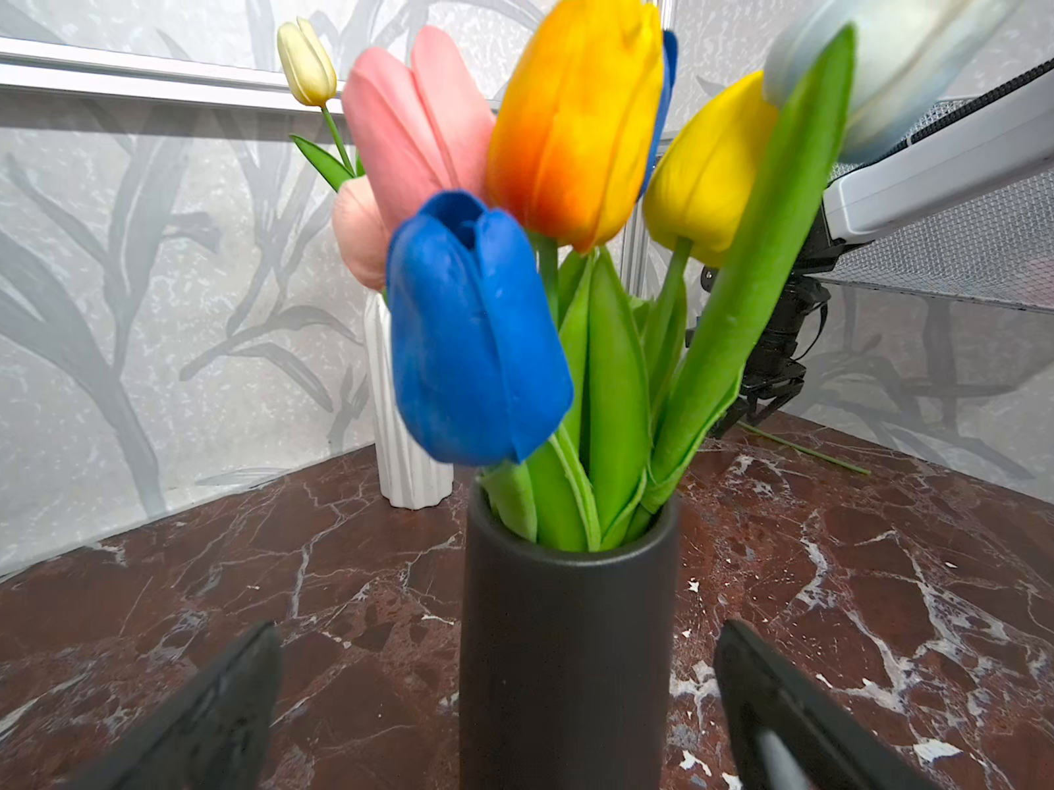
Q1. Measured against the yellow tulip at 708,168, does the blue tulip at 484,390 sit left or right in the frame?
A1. left

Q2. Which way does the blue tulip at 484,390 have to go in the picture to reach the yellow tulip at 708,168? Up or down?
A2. up

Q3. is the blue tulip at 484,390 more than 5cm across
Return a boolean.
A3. false

